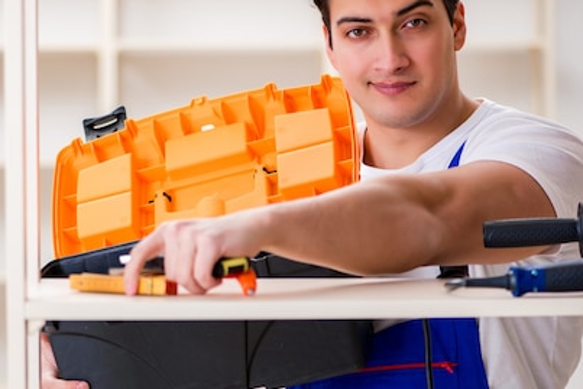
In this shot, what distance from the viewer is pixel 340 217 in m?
1.07

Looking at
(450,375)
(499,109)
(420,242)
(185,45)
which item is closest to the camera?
(420,242)

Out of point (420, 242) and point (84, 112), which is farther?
point (84, 112)

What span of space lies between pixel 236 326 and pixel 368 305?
0.32m

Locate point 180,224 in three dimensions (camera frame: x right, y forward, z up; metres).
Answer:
(-0.11, 1.01, -0.03)

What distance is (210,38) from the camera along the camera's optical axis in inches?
150

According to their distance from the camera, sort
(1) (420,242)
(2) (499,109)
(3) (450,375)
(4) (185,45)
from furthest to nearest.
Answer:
(4) (185,45) > (2) (499,109) > (3) (450,375) > (1) (420,242)

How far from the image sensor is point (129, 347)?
4.10 ft

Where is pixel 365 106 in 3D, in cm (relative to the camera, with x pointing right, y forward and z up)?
(11, 163, 14)

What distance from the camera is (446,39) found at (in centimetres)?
163

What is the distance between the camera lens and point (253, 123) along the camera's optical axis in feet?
5.20

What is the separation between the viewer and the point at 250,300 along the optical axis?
97 cm

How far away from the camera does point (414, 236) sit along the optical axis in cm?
113

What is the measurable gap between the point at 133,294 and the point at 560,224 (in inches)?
17.4

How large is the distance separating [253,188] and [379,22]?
318 mm

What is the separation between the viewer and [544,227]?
1.08m

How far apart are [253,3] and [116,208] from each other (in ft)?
8.58

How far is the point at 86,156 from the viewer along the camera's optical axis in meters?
1.60

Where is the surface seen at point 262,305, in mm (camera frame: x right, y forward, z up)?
(-26, 950, -101)

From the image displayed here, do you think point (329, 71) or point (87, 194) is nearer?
point (87, 194)

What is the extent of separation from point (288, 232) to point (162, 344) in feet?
0.98

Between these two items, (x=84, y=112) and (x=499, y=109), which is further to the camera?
(x=84, y=112)

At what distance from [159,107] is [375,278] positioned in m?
2.83
